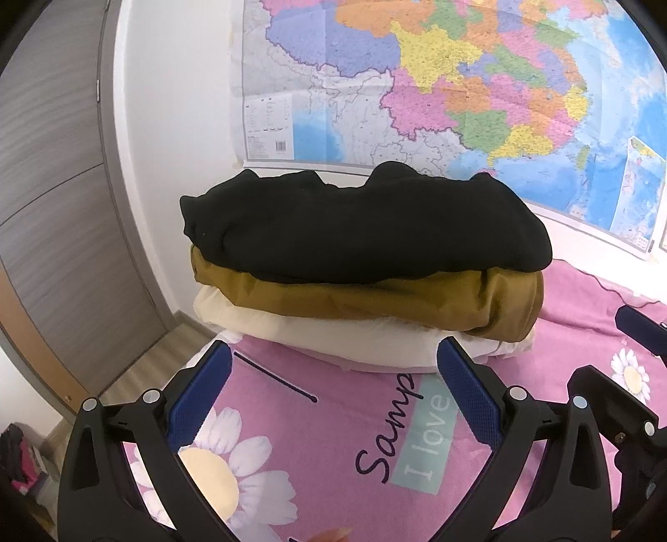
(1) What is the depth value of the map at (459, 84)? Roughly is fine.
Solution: 0.27 m
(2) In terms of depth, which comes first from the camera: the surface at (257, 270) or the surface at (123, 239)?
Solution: the surface at (257, 270)
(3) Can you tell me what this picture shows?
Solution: A gripper reaches toward a stack of folded black, mustard and cream fabric items on a pink floral cover, with a colorful map on the wall behind.
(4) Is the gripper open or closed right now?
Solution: It's open.
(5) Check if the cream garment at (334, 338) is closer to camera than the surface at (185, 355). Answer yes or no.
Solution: yes
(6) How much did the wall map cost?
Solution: Can't tell from the photo.
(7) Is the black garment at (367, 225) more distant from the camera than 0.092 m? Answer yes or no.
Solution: yes
